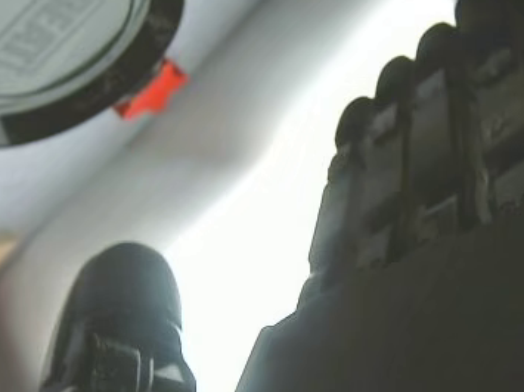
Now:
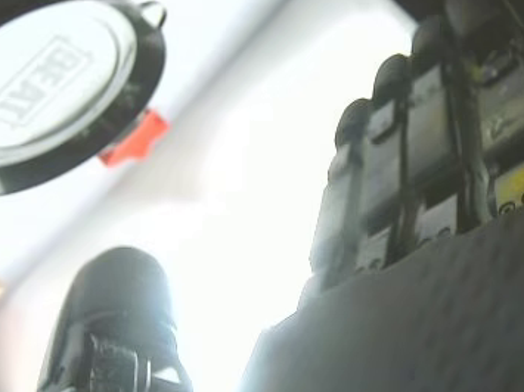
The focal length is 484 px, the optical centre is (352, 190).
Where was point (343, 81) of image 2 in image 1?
[375, 35]
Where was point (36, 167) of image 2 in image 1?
[46, 117]
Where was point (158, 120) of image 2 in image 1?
[177, 71]
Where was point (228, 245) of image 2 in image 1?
[248, 206]
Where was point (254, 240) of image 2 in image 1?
[275, 203]
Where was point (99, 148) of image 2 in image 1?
[114, 99]
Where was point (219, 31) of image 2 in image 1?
out of view
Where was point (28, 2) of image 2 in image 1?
out of view
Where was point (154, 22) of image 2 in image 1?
out of view
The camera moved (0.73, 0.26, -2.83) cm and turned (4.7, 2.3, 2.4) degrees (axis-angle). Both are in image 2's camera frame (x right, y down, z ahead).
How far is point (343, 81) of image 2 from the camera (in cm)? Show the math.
In image 1: (375, 35)
Lens distortion: small
Without the rotation = (375, 35) rotated by (-4.7, -2.3, -2.4) degrees = (350, 77)
Disparity in x = 350 - 343 = 7 px, too small to triangulate
Depth by eye: about 50.5 cm
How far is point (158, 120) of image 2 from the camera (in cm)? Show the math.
In image 1: (177, 71)
Lens distortion: small
Without the rotation = (177, 71) rotated by (-4.7, -2.3, -2.4) degrees = (154, 119)
Disparity in x = 154 - 158 = -4 px, too small to triangulate
Depth by eye: about 41.9 cm
